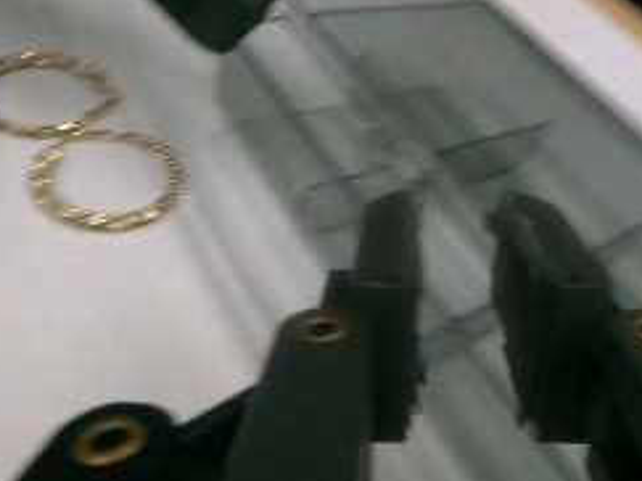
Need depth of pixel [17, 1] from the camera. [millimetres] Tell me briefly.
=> Pixel [17, 1] appears at a camera distance of 252 millimetres.
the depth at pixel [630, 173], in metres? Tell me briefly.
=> The estimated depth of pixel [630, 173] from the camera is 0.205 metres.
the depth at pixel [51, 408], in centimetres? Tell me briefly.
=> Pixel [51, 408] appears at a camera distance of 15.1 centimetres.
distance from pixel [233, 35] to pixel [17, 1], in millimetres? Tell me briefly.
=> The estimated distance from pixel [17, 1] to pixel [233, 35] is 134 millimetres.
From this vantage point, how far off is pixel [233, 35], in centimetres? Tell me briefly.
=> From the lens, pixel [233, 35] is about 16.9 centimetres away.
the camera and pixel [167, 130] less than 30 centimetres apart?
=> Yes.
